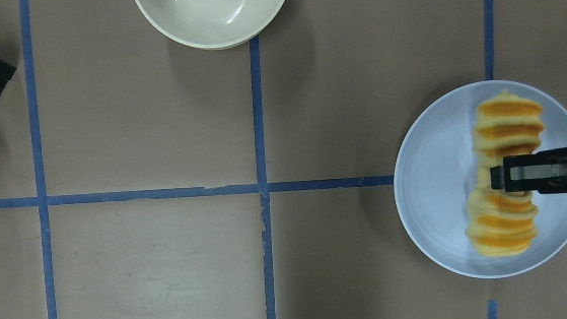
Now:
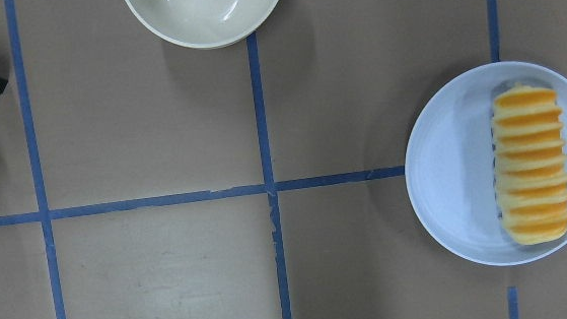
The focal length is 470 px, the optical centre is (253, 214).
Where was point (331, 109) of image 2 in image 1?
[326, 115]
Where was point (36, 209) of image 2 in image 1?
[34, 194]
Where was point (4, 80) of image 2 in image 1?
[13, 67]
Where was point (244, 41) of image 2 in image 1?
[247, 45]
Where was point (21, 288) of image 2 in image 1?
[15, 269]
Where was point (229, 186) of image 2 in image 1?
[223, 184]
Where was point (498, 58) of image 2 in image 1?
[491, 77]
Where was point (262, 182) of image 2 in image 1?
[255, 182]
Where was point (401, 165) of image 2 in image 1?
[390, 174]
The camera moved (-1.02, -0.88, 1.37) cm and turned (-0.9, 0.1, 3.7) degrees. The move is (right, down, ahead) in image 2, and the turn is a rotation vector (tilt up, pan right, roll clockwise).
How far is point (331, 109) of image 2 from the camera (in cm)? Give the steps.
Same point in image 1: (326, 115)
Lens distortion: small
Without the rotation = (326, 115) rotated by (0.9, -0.1, -3.7) degrees = (319, 103)
Shift in x = 319 - 331 = -12 px
Pixels from centre = 319 - 253 = 66 px
Depth = (focal length × move right - pixels from centre × move ahead) / shift = (470 × (-1.02) - 66 × 1.37) / (-12) = (-479.4 - 90.42) / (-12) = -569.82 / (-12) = 47.5 cm
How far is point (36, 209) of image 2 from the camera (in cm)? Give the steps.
Same point in image 1: (34, 194)
Lens distortion: small
Without the rotation = (34, 194) rotated by (0.9, -0.1, -3.7) degrees = (32, 201)
Shift in y = 201 - 209 = -8 px, too small to triangulate
Depth by eye ≈ 49.6 cm
